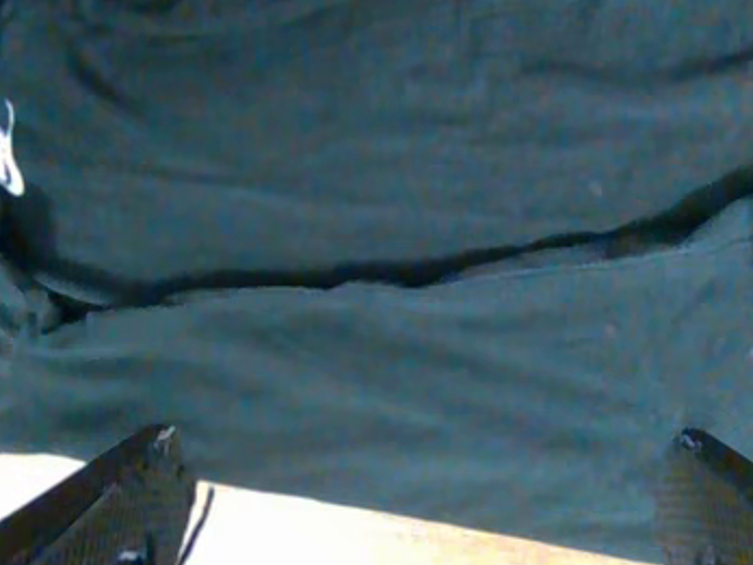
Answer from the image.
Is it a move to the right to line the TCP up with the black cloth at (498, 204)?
yes
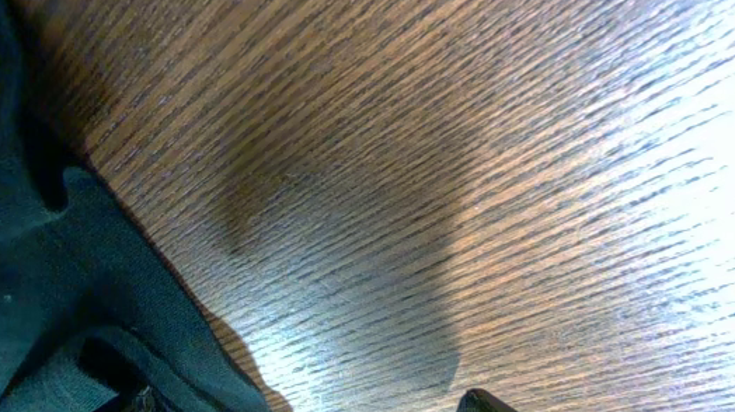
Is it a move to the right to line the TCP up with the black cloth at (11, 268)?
no
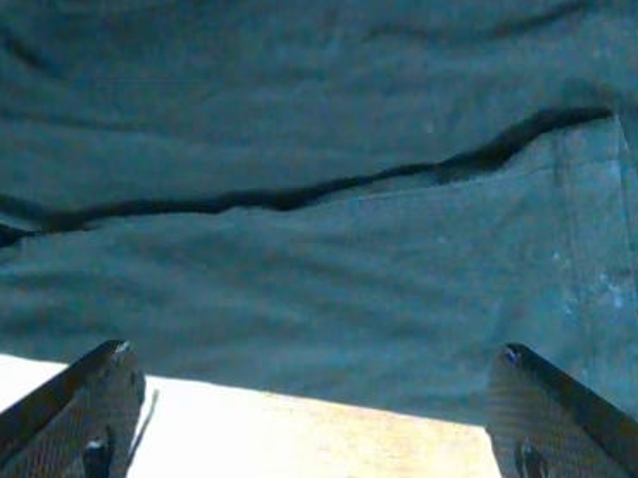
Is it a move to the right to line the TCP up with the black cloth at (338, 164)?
yes
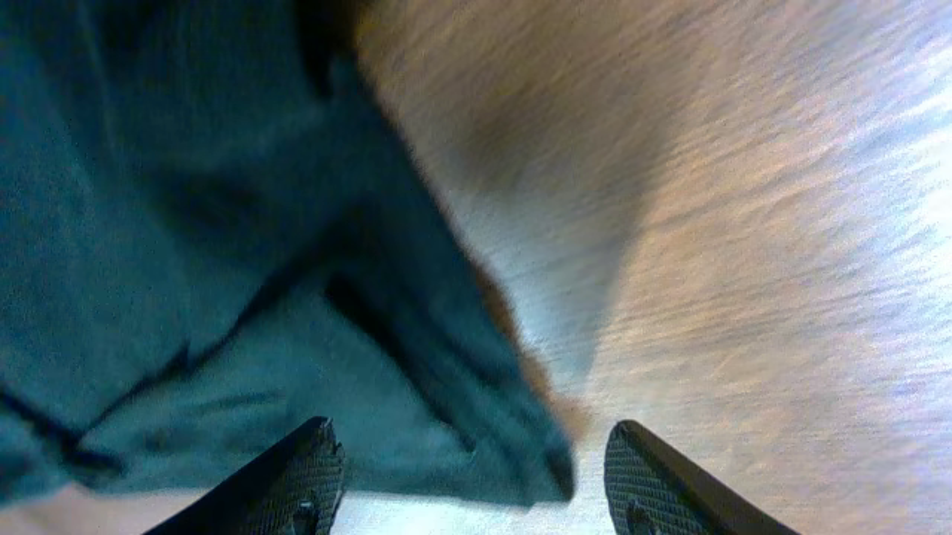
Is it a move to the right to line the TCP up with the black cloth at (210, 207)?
no
